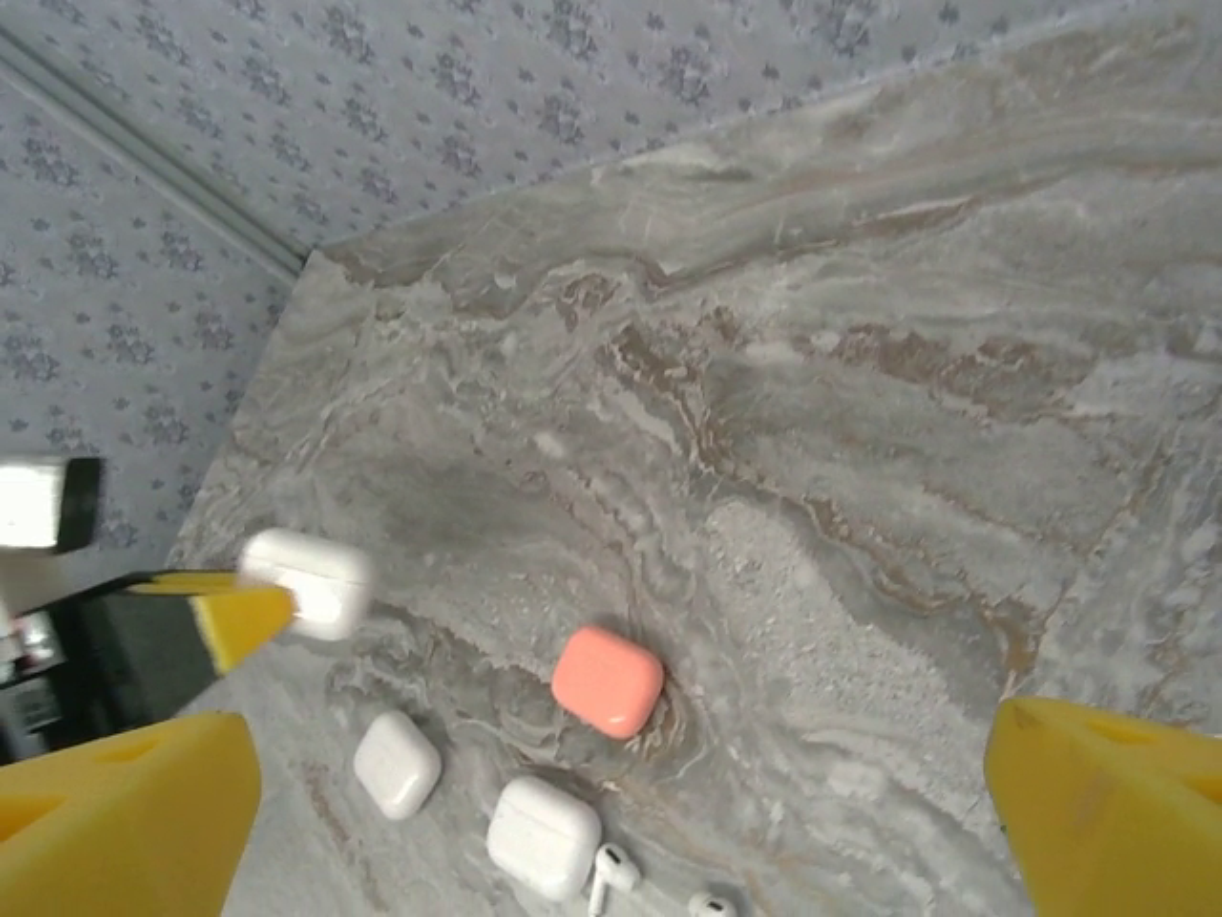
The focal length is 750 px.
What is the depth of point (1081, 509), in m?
0.31
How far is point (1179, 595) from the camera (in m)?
0.28
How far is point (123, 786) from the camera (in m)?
0.07
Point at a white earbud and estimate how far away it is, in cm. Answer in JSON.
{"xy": [617, 870], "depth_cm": 33.4}
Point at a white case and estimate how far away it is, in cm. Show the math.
Location: (545, 831)
Edges: (522, 881), (565, 793)
Apparent size = √((565 − 522)² + (881 − 793)²) = 98 px
True size ≈ 4.4 cm
Distance from the camera = focal length × true size ÷ apparent size = 750 × 4.4 ÷ 98 = 33.7 cm
